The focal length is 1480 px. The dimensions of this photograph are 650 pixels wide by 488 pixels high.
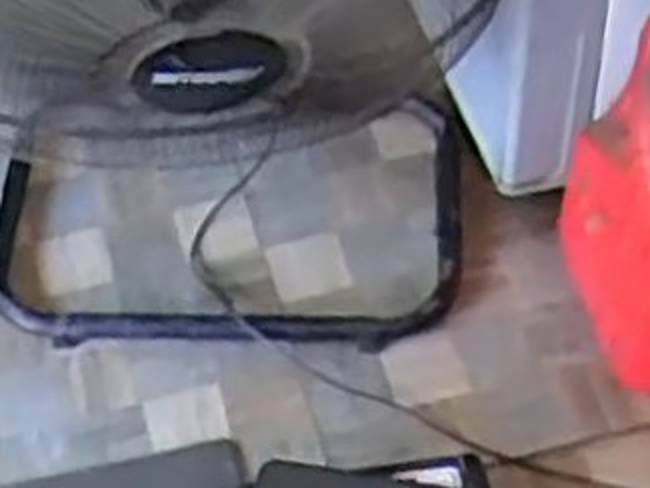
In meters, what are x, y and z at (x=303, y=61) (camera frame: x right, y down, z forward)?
(-0.016, -0.131, 1.061)

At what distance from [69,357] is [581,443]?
44.1 centimetres

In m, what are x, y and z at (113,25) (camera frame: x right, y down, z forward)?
(-0.159, -0.164, 1.100)

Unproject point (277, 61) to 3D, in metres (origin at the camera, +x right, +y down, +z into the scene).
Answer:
(-0.034, -0.131, 1.056)

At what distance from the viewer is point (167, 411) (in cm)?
125.3

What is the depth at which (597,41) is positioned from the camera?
122.4 cm

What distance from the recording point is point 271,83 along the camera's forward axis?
1069 mm

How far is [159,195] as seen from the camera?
4.663 feet

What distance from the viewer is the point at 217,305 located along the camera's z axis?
1.307m

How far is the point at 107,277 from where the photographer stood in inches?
51.84

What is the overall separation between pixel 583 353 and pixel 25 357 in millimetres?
483

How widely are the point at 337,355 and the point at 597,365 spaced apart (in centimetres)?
22.1

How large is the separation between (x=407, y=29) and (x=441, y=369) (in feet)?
0.946

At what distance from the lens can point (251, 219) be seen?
4.492ft

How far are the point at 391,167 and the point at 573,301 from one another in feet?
0.721

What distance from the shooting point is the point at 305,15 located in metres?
1.190

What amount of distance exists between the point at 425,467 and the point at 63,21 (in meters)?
0.440

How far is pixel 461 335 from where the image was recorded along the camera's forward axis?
127.1cm
